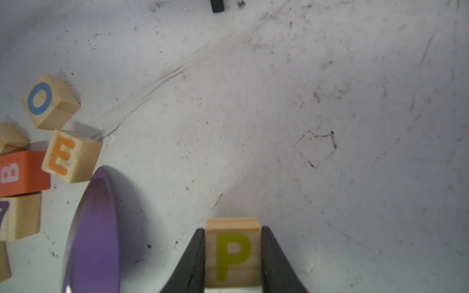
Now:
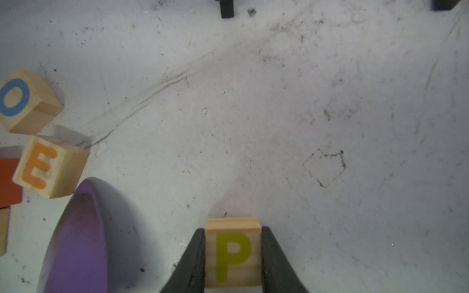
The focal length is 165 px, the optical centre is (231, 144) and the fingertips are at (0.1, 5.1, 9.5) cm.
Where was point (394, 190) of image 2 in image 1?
[388, 168]
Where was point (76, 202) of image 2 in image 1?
[92, 187]
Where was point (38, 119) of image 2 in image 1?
[60, 117]
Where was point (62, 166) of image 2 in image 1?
[79, 155]
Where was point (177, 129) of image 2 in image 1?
[176, 119]
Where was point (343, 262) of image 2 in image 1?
[335, 240]
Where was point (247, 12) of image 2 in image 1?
[237, 5]
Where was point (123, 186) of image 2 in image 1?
[131, 172]
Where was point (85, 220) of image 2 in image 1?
[99, 199]
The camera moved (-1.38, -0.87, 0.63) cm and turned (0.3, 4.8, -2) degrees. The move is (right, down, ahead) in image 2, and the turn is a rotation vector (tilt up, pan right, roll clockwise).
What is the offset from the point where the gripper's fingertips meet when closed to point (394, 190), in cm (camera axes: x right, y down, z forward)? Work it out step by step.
Same point in image 1: (388, 168)
Lens distortion: small
Corrected for the turn = (388, 168) rotated by (-0.3, -4.8, 2) degrees = (363, 172)
Disparity in x = 363 − 394 = -31 px
Pixels from centre = 363 − 231 = 132 px
Depth = (focal length × move right − pixels from centre × move ahead) / disparity = (165 × (-1.38) − 132 × 0.63) / (-31) = (-227.7 − 83.16) / (-31) = -310.86 / (-31) = 10.0 cm
Right of the camera = (x − centre x) × depth / focal length = (394 − 231) × 10.0 / 165 = 9.9 cm
Down from the camera = (y − centre y) × depth / focal length = (190 − 144) × 10.0 / 165 = 2.8 cm
From the fingertips = (right, down, depth) − fingertips = (9.9, 2.8, 10.0) − (0.1, 5.1, 9.5) = (9.8, -2.3, 0.5) cm
If I closed now, would that point be between the fingertips? no
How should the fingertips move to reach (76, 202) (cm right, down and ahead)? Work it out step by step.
Same point in image 1: (92, 187)
Lens distortion: small
Corrected for the turn = (92, 187) rotated by (-0.3, -4.8, 2) degrees = (65, 186)
Disparity in y = 186 − 202 = -16 px
Pixels from centre = 186 − 144 = 42 px
Depth = (focal length × move down − pixels from centre × move ahead) / disparity = (165 × (-0.87) − 42 × 0.63) / (-16) = (-143.55 − 26.46) / (-16) = -170.01 / (-16) = 10.6 cm
Right of the camera ≈ -10.0 cm
Down from the camera ≈ 3.5 cm
From the fingertips = (right, down, depth) − fingertips = (-10.0, 3.5, 10.6) − (0.1, 5.1, 9.5) = (-10.1, -1.6, 1.1) cm
If I closed now, would that point be between the fingertips? no
